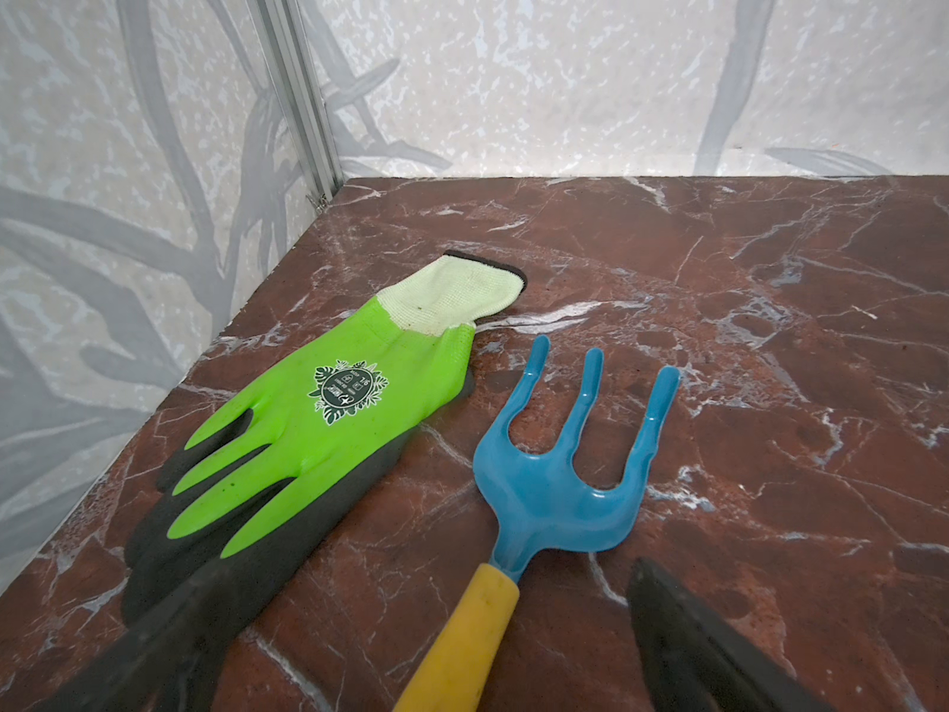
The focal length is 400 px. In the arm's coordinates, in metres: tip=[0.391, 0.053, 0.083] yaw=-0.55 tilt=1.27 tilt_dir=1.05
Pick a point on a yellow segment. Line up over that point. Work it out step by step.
Yellow segment: pixel (445, 688)
Where the gripper would land: (447, 649)
Error right in the picture ≈ -0.001 m
Error up in the picture ≈ -0.010 m
Picture right, in the arm's axes = (cos(yaw), sin(yaw)) = (cos(-0.55), sin(-0.55)) = (0.853, -0.523)
Picture up, in the arm's axes = (-sin(yaw), cos(yaw)) = (0.523, 0.853)
Move = error right · picture right + error up · picture up = -0.001 · (0.853, -0.523) + (-0.010) · (0.523, 0.853) = (-0.006, -0.008) m
Target = tip + move = (0.391, 0.053) + (-0.006, -0.008) = (0.385, 0.045) m
Distance to move = √((-0.006)² + (-0.008)²) = 0.010 m
Lined up already (within 0.02 m)? 0.010 < 0.02, so yes
